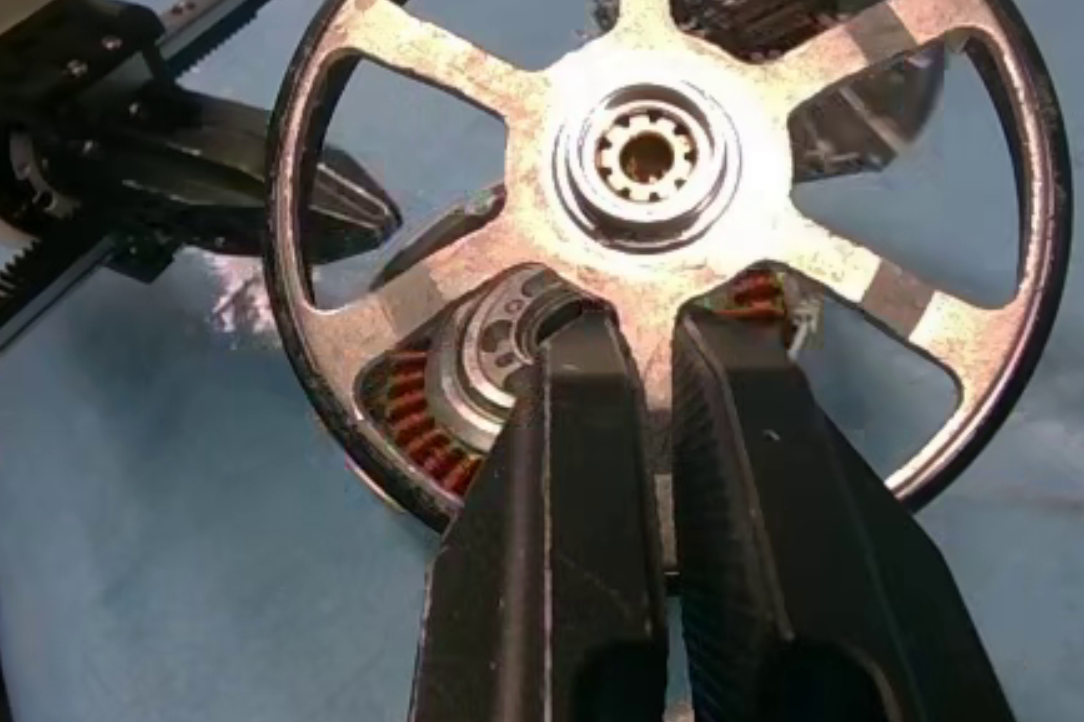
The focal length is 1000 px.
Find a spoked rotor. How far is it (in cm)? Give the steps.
Location: (640, 203)
Opposite edges: (274, 189), (1065, 156)
Size in the image = √((1065 − 274)² + (189 − 156)²) = 792 px
Actual size ≈ 7.7 cm
Distance from the camera = focal length × actual size ÷ size in the image = 1000 × 7.7 ÷ 792 = 9.7 cm
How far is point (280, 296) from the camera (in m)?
0.10
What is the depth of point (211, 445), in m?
0.25
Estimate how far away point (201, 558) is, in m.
0.23
